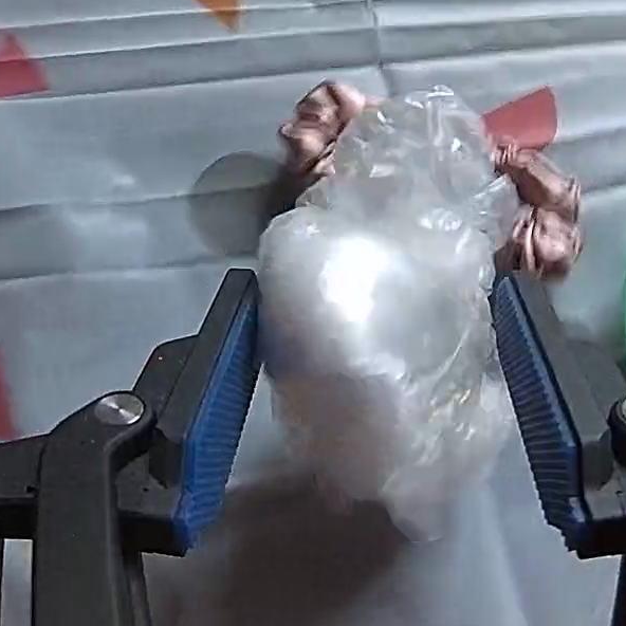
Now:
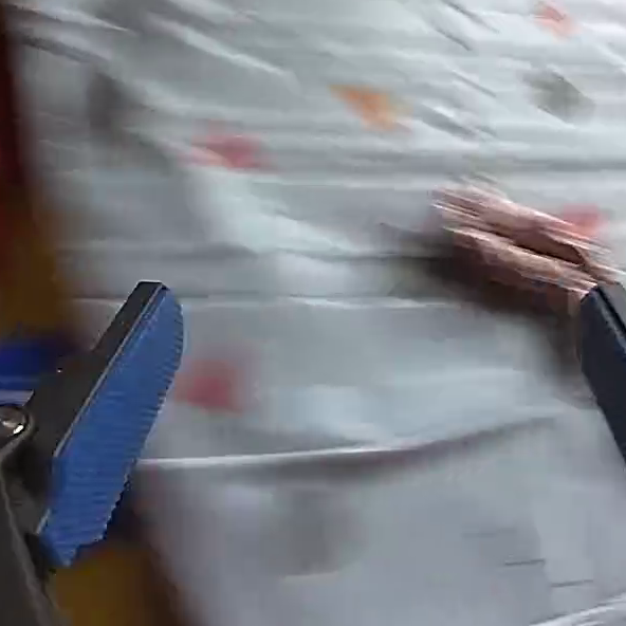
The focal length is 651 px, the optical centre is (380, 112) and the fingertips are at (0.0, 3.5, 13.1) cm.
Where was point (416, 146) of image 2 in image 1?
[280, 34]
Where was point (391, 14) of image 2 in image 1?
out of view
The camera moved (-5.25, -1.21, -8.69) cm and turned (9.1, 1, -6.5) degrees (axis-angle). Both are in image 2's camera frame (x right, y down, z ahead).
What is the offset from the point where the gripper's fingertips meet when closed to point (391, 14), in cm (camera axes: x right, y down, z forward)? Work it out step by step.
In image 1: out of view, so can't triangulate
Depth ≈ 33.3 cm
Right of the camera = (x - centre x) × depth / focal length = (391 - 380) × 33.3 / 651 = 0.6 cm
Down from the camera = (y - centre y) × depth / focal length = (14 - 112) × 33.3 / 651 = -5.0 cm
From the fingertips = (right, down, depth) - fingertips = (0.6, -5.0, 33.3) - (0.0, 3.5, 13.1) = (0.6, -8.5, 20.2) cm
Between the fingers? no
